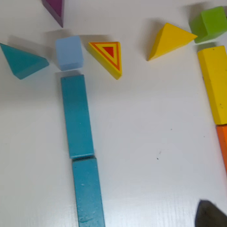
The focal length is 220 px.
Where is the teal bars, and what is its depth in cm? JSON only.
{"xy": [75, 115], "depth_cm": 25.9}
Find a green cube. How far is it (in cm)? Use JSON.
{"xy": [210, 21], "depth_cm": 26.7}
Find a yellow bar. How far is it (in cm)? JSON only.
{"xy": [220, 83], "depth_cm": 27.3}
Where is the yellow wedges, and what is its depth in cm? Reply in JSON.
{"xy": [168, 41], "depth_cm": 26.4}
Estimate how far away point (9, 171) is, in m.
0.260
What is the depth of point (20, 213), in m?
0.254
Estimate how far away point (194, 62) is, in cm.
28.8
